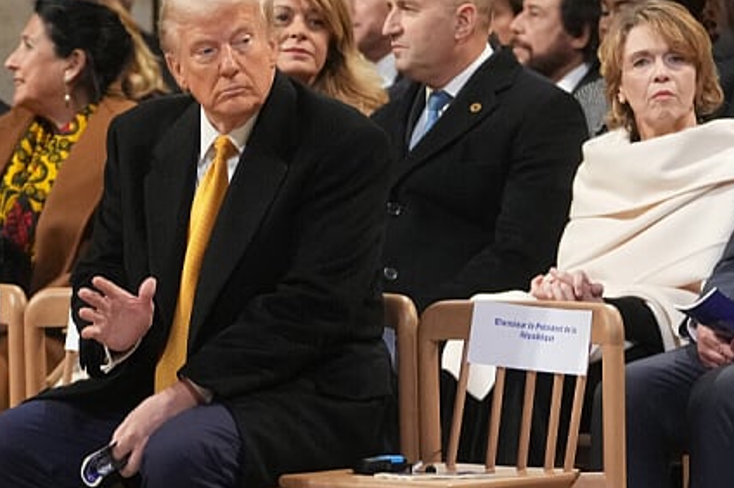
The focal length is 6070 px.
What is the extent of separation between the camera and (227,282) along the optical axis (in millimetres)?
12459

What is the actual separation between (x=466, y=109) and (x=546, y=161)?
0.32 m

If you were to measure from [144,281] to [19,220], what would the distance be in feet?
8.01

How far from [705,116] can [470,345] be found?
6.56ft

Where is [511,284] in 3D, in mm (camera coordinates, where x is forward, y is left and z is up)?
(13956, -332, -94)

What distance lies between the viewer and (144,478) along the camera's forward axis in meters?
12.0

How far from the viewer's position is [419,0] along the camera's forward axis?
14697 millimetres

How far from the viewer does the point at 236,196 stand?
12.5 metres

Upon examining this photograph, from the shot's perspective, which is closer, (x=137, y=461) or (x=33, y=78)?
(x=137, y=461)

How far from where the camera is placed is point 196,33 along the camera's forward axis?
12.6m

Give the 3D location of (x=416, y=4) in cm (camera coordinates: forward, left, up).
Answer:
(1470, -12, 58)

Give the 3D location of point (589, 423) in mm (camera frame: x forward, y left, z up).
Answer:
(13563, -497, -400)

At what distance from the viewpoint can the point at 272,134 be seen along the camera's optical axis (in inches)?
496

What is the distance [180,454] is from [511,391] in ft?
4.32

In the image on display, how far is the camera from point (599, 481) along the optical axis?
1217 centimetres

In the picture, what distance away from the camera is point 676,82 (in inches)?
542

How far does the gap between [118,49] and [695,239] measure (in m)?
2.20

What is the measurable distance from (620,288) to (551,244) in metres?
0.56

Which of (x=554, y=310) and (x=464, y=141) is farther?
(x=464, y=141)

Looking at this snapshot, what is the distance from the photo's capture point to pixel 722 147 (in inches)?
542

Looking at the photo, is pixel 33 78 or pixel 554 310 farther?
pixel 33 78
